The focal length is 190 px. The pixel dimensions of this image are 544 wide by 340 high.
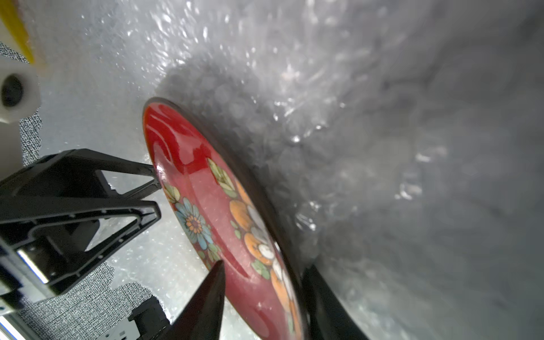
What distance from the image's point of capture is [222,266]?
0.089 m

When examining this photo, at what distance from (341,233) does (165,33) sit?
13.1 cm

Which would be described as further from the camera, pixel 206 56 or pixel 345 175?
pixel 206 56

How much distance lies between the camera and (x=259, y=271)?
0.378 ft

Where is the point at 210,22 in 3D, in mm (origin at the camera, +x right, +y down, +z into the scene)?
(-22, -55, 79)

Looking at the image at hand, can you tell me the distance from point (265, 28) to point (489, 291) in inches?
3.54

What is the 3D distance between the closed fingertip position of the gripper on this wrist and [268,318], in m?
0.052

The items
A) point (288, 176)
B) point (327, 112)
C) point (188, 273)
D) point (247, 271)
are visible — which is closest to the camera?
point (327, 112)

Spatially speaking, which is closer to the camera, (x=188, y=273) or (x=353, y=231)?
(x=353, y=231)

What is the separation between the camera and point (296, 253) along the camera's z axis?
9.9 cm

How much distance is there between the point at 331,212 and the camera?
7.2 cm

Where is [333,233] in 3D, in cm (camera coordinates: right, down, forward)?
(2.7, 2.5, 7.5)

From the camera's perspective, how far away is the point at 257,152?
0.297 ft

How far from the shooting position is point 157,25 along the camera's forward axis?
0.357 ft

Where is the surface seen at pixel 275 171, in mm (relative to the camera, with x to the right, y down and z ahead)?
(5, 3, 87)

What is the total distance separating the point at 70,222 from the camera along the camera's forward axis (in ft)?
0.422

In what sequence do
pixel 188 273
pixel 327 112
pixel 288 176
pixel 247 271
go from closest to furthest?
pixel 327 112 → pixel 288 176 → pixel 247 271 → pixel 188 273

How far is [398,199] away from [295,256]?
6.1cm

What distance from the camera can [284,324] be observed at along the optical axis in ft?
0.362

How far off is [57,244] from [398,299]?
186 mm

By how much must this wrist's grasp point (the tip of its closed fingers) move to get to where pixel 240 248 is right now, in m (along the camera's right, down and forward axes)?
(-0.017, -0.001, 0.026)

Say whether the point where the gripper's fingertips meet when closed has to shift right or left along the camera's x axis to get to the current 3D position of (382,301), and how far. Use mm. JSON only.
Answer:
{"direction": "right", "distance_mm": 43}

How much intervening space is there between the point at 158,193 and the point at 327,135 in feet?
0.633

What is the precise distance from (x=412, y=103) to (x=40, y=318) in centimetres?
87.0

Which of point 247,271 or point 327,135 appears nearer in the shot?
point 327,135

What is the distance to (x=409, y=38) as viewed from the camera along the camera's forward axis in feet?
0.131

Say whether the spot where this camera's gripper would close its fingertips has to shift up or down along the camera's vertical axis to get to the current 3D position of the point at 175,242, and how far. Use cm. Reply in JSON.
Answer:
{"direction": "down", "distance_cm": 3.5}
